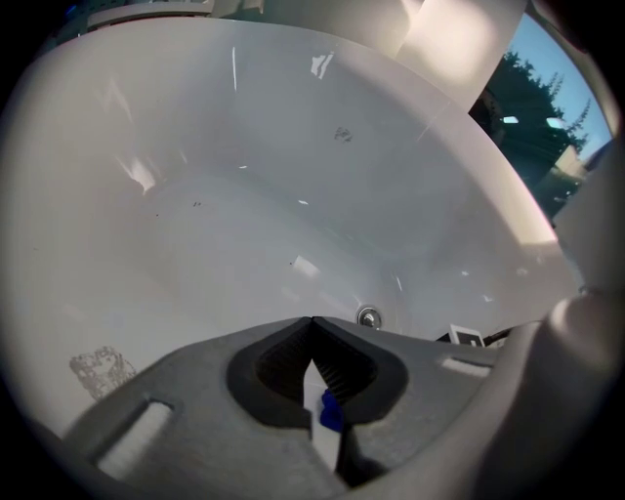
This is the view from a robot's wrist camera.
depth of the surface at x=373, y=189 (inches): 13
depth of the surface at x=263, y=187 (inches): 15
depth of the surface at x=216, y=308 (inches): 11
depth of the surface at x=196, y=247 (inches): 12
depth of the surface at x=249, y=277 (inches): 12
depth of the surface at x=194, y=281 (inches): 11
